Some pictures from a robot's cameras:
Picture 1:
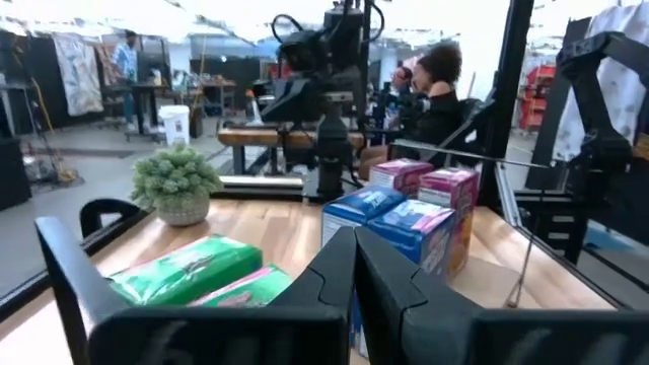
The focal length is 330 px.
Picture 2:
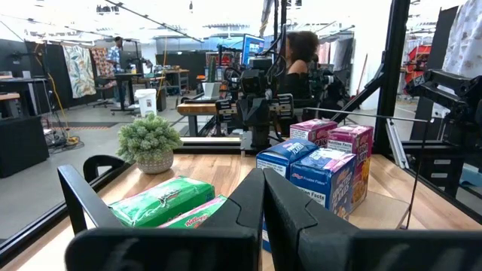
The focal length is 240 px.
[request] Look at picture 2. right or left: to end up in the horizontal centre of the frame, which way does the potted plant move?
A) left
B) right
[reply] B)
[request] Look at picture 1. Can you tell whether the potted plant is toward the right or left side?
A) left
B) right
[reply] A)
